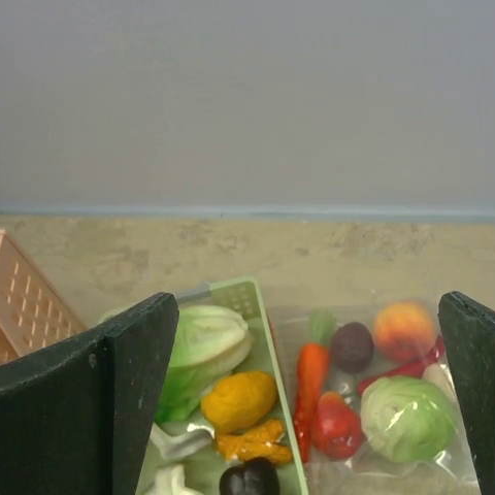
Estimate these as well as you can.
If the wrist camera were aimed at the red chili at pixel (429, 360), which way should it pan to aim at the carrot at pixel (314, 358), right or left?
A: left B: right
A
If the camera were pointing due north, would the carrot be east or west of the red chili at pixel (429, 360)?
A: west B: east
A
